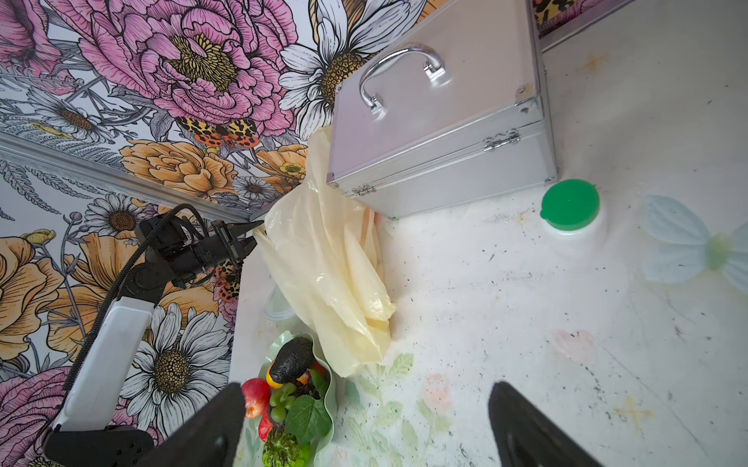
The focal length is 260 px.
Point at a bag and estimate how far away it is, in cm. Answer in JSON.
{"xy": [318, 244], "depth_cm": 43.3}
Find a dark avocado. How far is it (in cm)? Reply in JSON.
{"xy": [294, 359], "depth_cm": 44.1}
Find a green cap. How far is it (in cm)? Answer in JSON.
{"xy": [570, 209], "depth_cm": 22.3}
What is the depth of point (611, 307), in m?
0.270
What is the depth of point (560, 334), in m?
0.292
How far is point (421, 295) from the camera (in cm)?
41.2
